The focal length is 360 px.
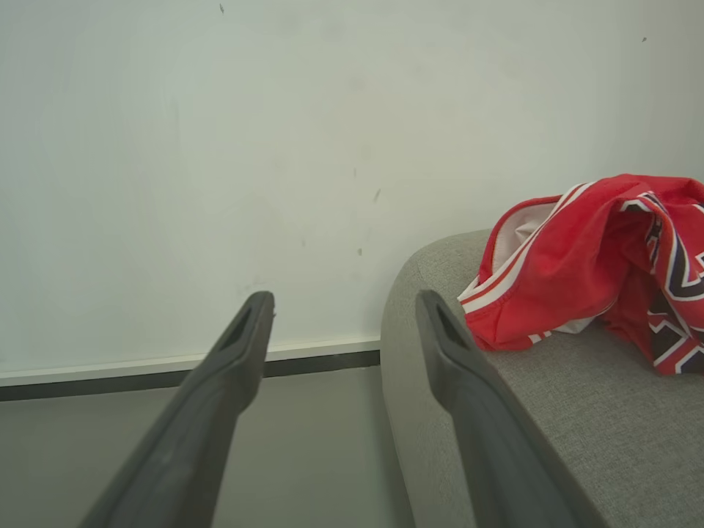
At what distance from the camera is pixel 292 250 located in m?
0.586

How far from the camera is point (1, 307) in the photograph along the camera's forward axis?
582mm

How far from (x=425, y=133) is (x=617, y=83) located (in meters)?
0.284

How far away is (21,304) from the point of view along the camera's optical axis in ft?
1.914

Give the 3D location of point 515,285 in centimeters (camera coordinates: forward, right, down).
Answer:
(23.9, 11.0, 1.5)

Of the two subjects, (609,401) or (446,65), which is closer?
(609,401)

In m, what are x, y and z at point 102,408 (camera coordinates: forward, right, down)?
(0.641, -0.464, 0.269)

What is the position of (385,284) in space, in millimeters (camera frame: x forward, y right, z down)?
(626, 59, 37)

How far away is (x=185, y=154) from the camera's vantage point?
51.1 cm

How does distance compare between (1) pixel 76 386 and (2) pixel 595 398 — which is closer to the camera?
(2) pixel 595 398

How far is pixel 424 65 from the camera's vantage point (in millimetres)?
489

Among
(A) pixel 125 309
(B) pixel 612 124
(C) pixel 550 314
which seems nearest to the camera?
(C) pixel 550 314

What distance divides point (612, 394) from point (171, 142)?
21.94 inches

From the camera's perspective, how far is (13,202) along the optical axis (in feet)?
1.690

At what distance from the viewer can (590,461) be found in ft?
0.580

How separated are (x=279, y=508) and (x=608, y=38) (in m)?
0.792

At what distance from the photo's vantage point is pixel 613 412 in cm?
19.3

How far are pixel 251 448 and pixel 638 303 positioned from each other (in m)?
0.561

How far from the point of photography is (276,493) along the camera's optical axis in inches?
19.47

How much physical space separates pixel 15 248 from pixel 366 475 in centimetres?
63.9

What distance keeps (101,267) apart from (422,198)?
518 millimetres

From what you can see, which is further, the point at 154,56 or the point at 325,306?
the point at 325,306

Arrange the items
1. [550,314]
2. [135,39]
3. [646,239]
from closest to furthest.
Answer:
[646,239]
[550,314]
[135,39]
